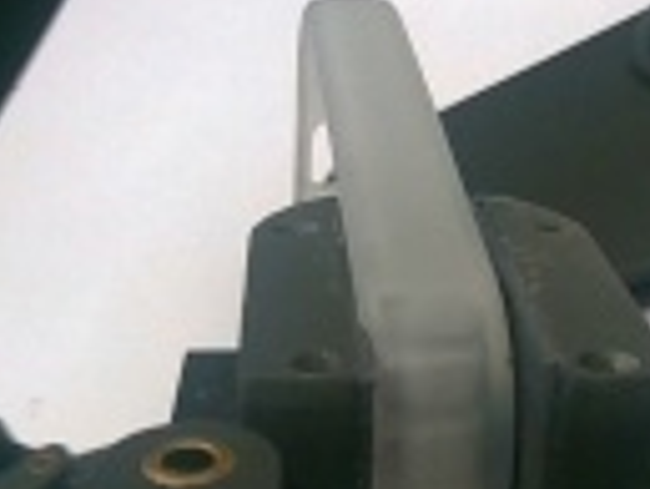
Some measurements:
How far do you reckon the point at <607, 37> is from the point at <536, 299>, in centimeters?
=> 20.3cm
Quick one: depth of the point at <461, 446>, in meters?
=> 0.084m
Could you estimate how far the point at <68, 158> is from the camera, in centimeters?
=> 45.3cm
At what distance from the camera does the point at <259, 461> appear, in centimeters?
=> 7.3cm
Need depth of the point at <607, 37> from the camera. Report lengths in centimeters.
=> 27.6cm
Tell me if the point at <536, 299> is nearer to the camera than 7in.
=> yes
